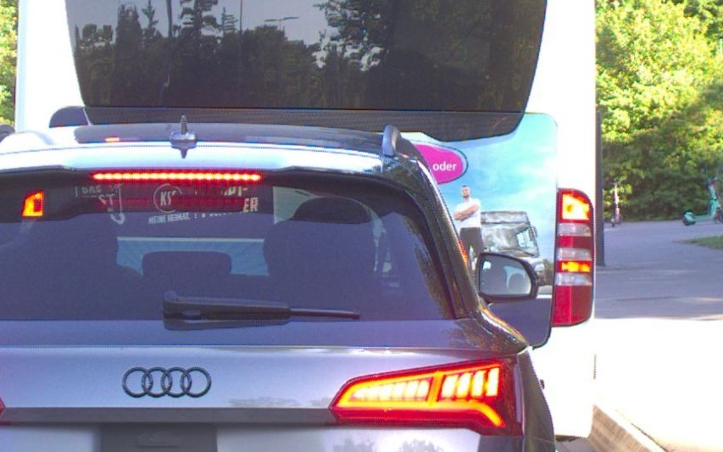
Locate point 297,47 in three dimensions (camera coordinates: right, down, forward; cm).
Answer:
(-27, -76, 1232)

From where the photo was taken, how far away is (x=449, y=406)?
6.65 metres

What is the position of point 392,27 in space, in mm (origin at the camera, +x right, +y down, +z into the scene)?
(132, -837, 12320)

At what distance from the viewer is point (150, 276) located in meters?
6.72

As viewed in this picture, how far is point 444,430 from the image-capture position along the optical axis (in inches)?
261

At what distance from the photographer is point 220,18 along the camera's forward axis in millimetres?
12339

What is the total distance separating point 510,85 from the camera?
12.4m

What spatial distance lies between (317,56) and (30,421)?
5866 millimetres

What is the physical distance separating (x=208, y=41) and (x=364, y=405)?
589cm

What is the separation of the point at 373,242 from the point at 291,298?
403 mm

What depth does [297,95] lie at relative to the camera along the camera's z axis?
40.4 ft

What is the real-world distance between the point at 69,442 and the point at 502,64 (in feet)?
20.0

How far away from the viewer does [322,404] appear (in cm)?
656

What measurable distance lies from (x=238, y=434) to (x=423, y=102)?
19.2 feet

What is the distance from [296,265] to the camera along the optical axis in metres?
6.80

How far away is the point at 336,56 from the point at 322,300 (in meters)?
5.78

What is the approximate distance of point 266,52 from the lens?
1227cm

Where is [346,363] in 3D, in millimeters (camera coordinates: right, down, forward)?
(-35, 312, 6631)
